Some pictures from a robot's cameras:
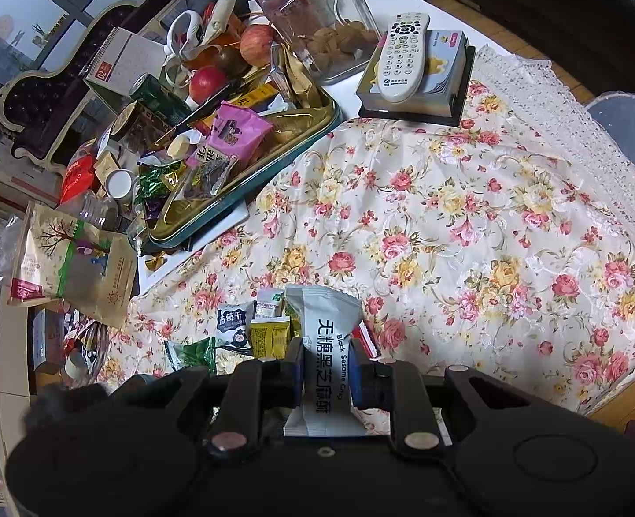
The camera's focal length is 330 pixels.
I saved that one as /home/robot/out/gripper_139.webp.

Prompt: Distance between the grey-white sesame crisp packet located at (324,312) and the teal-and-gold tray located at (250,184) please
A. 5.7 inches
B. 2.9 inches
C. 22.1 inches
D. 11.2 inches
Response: D.

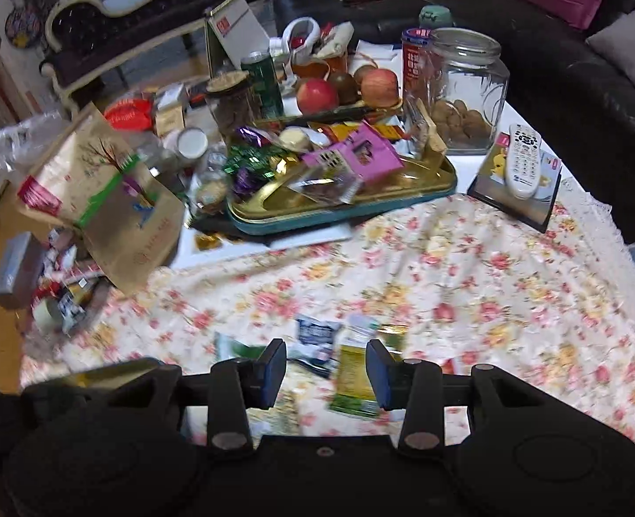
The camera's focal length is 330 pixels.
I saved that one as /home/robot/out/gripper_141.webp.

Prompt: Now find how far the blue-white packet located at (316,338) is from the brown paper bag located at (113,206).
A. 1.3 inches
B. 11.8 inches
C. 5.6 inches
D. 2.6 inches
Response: B.

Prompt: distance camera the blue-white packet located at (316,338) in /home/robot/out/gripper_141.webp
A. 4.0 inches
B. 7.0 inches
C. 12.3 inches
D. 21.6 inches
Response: C.

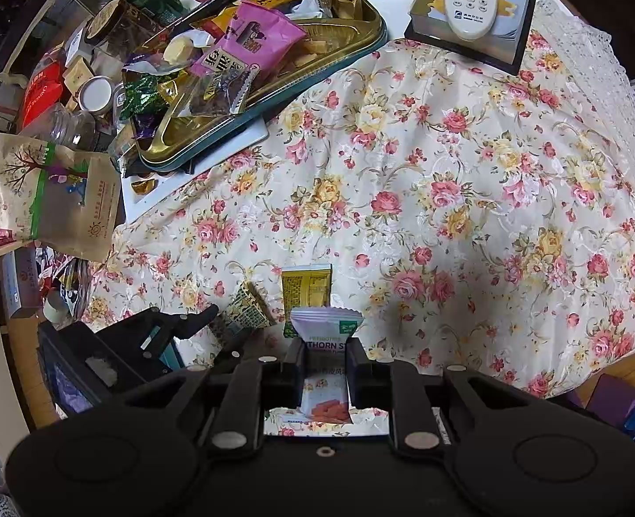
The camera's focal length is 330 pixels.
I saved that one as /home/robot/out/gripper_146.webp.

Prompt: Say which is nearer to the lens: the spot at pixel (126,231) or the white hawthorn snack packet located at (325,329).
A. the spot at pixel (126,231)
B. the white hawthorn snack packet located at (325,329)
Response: B.

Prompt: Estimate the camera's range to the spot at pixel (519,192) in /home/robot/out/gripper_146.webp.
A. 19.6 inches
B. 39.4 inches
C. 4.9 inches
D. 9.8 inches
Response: D.

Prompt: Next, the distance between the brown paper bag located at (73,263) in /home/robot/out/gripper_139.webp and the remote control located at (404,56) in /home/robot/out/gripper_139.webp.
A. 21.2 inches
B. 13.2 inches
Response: A.

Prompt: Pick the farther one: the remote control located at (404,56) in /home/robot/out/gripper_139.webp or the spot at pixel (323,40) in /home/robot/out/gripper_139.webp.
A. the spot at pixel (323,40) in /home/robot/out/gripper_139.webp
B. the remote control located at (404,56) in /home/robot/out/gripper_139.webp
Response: A.

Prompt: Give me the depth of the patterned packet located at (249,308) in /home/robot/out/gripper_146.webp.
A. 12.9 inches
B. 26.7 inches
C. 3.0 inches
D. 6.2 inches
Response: A.

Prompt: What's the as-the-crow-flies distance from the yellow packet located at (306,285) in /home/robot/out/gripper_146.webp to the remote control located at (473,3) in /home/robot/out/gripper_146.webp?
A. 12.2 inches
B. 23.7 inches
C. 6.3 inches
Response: A.

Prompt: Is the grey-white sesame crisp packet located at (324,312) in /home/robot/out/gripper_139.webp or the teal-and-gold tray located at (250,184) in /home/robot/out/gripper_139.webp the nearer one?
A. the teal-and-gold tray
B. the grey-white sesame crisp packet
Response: B.

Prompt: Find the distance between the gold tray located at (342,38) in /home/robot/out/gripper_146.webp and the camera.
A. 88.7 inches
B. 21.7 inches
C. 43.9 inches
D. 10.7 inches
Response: D.

